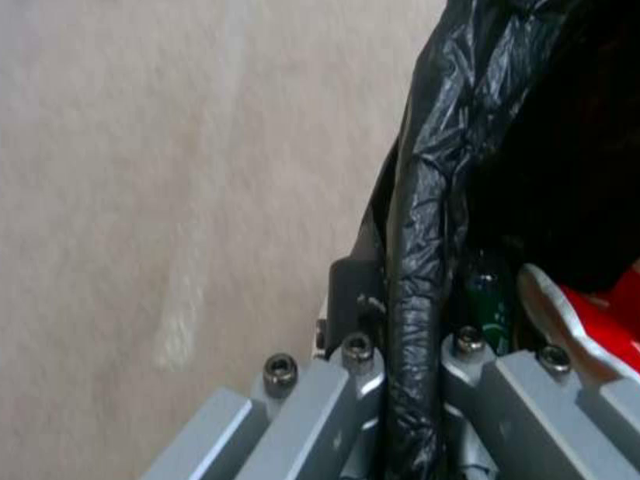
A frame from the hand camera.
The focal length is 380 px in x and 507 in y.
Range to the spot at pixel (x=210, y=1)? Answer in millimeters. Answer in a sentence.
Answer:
The range from the camera to the spot at pixel (x=210, y=1) is 640 millimeters.
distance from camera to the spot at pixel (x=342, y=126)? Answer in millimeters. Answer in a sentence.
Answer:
Relative to the camera, the spot at pixel (x=342, y=126) sits at a depth of 514 millimeters.
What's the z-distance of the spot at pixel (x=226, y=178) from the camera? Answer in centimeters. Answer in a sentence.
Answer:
Seen from the camera, the spot at pixel (x=226, y=178) lies at a depth of 49.8 centimeters.
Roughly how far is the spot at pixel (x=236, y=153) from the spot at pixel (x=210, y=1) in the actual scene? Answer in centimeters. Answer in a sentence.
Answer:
The Euclidean distance from the spot at pixel (x=236, y=153) to the spot at pixel (x=210, y=1) measures 25.3 centimeters.
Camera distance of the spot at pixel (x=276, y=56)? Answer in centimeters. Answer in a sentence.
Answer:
The spot at pixel (x=276, y=56) lies at roughly 57.6 centimeters from the camera.
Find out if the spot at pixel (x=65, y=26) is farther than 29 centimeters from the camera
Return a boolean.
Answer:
true
